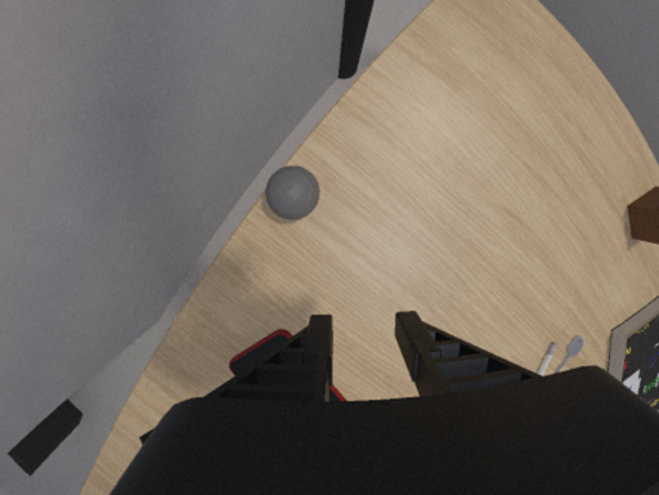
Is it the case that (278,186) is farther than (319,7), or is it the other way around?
(319,7)

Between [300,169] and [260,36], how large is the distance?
10.97 inches

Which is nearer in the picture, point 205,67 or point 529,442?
point 529,442

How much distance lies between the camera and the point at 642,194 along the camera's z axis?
25.0 centimetres

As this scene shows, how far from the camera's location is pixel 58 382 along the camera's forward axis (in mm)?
440

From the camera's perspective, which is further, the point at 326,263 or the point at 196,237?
the point at 196,237

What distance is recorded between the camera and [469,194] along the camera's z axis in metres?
0.251

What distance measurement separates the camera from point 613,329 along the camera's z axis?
276 mm

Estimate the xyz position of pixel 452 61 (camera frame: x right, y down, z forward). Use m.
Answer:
(0.106, -0.160, 0.232)

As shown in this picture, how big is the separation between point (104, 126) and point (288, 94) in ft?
1.611

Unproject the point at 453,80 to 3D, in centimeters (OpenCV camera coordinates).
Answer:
(10.6, -14.2, 23.5)

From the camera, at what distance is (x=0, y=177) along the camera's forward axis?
0.145 metres

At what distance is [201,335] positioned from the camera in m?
0.271

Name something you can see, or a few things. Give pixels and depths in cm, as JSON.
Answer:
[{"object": "key", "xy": [572, 349], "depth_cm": 27.6}, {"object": "ball", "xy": [292, 192], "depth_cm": 21.2}, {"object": "book", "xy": [637, 353], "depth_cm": 25.1}]

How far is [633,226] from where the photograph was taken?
249mm

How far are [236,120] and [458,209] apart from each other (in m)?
0.422

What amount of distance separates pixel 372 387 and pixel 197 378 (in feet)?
0.555

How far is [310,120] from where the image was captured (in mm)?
938
